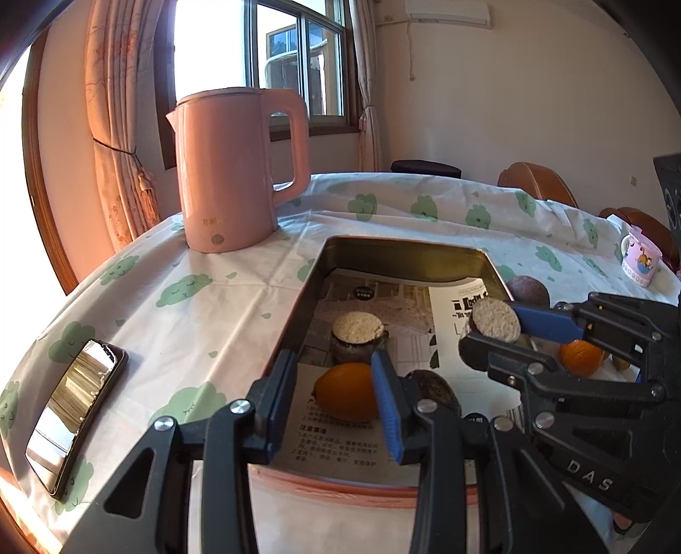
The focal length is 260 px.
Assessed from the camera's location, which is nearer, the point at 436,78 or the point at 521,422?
the point at 521,422

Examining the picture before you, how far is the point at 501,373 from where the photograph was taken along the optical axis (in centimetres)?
9.4

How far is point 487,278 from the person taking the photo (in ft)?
0.66

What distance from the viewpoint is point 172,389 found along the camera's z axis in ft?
0.50

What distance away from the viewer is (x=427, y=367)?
0.547ft

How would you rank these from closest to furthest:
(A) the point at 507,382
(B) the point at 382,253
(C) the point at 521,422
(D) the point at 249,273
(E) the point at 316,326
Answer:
(A) the point at 507,382 < (C) the point at 521,422 < (E) the point at 316,326 < (B) the point at 382,253 < (D) the point at 249,273

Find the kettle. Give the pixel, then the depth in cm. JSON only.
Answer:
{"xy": [238, 171], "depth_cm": 28.4}

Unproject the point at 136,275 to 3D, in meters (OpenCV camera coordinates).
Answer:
(-0.242, -0.019, 0.253)

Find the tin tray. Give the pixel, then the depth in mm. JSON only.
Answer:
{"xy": [409, 249], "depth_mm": 229}

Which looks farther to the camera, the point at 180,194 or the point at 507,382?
the point at 180,194

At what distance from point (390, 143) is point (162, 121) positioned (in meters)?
2.16

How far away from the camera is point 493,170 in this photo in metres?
1.93

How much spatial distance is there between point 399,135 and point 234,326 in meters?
2.61

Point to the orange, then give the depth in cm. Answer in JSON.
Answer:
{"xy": [346, 396], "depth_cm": 12.4}

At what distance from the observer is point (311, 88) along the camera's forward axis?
4.729 feet

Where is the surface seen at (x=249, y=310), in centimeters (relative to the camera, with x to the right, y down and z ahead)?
(-7.4, 1.7, 22.1)

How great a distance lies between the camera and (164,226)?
36.8cm

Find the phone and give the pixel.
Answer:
(75, 418)

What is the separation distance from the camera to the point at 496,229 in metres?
0.36

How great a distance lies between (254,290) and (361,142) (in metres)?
2.28

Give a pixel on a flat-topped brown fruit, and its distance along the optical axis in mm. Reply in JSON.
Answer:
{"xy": [356, 337], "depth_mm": 153}

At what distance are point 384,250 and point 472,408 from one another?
0.15 metres
